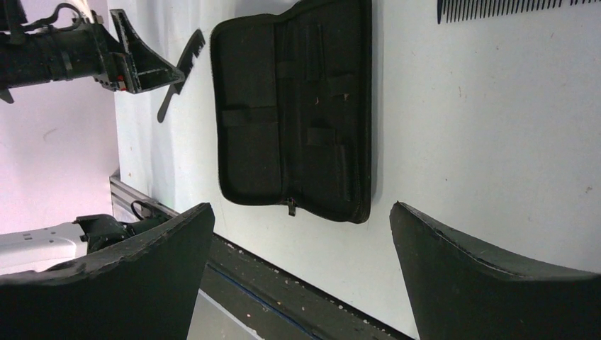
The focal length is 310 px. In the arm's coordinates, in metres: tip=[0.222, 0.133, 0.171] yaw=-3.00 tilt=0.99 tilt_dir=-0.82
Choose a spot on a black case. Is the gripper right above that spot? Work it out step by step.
Black case: pixel (290, 58)
Where the gripper would land: (420, 173)
Error right in the image ≈ -0.140 m
Error up in the image ≈ 0.116 m
Image right, in the arm's axes = (cos(yaw), sin(yaw)) = (cos(-3.00), sin(-3.00)) = (-0.990, -0.141)
Image up, in the arm's axes = (-sin(yaw), cos(yaw)) = (0.141, -0.990)
Move = error right · image right + error up · image up = -0.140 · (-0.990, -0.141) + 0.116 · (0.141, -0.990) = (0.155, -0.095) m
New position = tip + move = (0.222, 0.133) + (0.155, -0.095) = (0.377, 0.038) m
Length of the move = √(0.155² + (-0.095)²) = 0.182 m
Lined up (within 0.02 m)? 0.182 ≥ 0.02, so no
